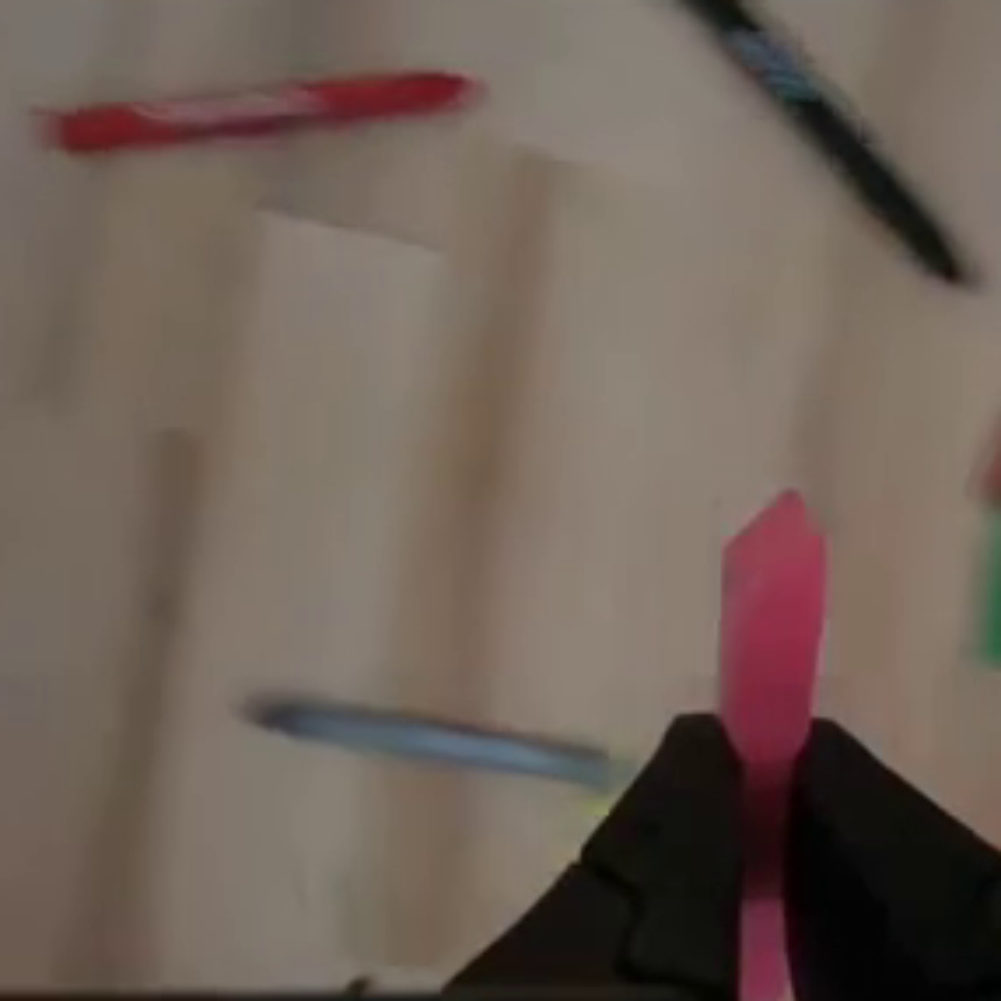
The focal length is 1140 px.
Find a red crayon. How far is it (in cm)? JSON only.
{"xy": [131, 124], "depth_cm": 23.4}
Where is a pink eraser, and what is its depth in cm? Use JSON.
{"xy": [761, 666], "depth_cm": 9.7}
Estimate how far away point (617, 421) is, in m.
0.273
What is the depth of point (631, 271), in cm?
26.8
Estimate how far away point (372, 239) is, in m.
0.252
